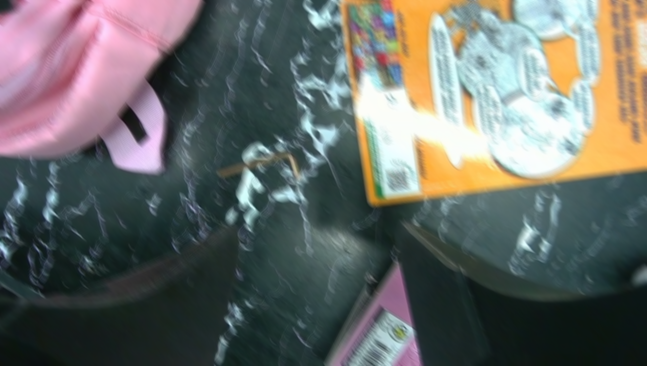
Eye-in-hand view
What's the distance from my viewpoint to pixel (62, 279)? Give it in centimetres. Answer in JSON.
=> {"value_cm": 29.3}
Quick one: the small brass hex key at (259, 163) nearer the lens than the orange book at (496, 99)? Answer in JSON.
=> {"value": false}
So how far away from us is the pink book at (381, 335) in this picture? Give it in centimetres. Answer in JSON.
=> {"value_cm": 19.2}
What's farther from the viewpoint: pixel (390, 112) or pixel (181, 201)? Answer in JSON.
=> {"value": "pixel (181, 201)"}
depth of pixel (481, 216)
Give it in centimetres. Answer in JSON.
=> {"value_cm": 22.4}
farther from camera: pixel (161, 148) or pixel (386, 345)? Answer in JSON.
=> {"value": "pixel (161, 148)"}
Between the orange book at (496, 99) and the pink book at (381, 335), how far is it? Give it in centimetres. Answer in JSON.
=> {"value_cm": 15.5}
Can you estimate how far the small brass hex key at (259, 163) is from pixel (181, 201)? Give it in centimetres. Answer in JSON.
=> {"value_cm": 7.5}
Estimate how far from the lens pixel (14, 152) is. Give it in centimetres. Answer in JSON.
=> {"value_cm": 21.9}
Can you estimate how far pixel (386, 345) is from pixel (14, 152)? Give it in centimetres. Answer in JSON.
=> {"value_cm": 27.1}
